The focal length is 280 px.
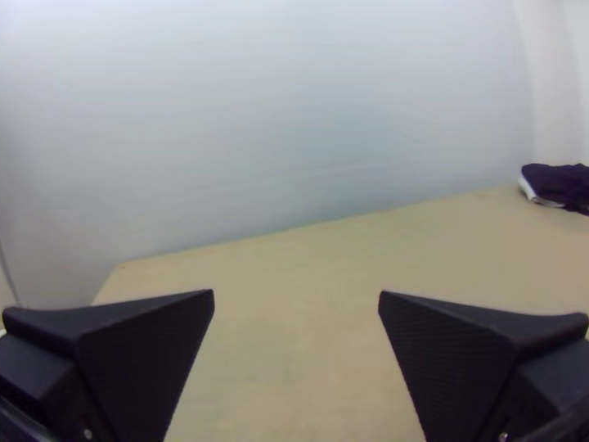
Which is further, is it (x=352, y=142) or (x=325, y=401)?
(x=352, y=142)

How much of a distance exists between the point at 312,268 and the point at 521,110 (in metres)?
1.079

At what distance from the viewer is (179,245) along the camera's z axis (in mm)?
566

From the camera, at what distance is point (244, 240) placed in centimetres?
49.0

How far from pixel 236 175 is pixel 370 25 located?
48.4 cm

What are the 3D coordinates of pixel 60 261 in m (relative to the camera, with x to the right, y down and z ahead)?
(-0.547, 0.091, 0.485)

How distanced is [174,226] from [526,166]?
93.4 cm

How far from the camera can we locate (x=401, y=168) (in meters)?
0.678

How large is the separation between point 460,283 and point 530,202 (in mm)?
463

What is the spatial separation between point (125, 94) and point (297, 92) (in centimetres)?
35.7

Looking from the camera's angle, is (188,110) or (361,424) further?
(188,110)

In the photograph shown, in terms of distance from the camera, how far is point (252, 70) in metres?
0.512

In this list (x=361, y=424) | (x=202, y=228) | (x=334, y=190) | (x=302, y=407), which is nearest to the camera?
(x=361, y=424)

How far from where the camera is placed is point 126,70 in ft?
1.423

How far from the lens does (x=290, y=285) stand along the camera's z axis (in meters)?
0.344

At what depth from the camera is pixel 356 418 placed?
0.535 feet

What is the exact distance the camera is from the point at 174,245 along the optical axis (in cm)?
56.3

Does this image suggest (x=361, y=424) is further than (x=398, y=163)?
No

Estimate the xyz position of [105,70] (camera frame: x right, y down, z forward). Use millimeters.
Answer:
(-384, -307, 418)

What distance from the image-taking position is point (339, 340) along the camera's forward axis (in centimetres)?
24.4

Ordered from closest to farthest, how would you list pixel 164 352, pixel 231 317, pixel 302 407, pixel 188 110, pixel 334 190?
pixel 164 352 → pixel 302 407 → pixel 231 317 → pixel 188 110 → pixel 334 190

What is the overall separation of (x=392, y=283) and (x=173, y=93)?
50.9 cm

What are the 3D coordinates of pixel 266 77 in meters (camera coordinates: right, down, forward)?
(-0.058, -0.294, 0.524)
